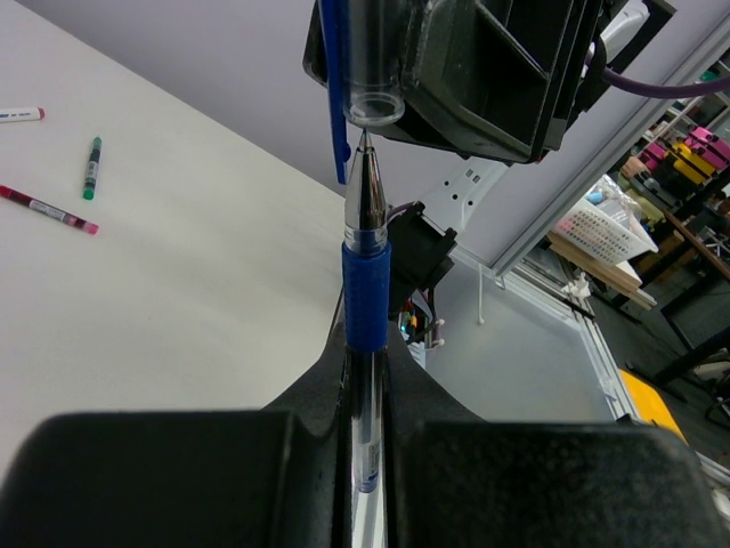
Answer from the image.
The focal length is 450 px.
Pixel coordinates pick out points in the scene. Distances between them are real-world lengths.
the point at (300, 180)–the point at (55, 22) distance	48.3 centimeters
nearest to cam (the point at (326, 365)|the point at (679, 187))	the point at (326, 365)
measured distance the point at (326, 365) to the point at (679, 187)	561.8 centimeters
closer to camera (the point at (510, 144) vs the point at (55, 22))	the point at (510, 144)
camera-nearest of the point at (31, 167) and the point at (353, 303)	the point at (353, 303)
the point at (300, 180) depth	74.1 centimeters
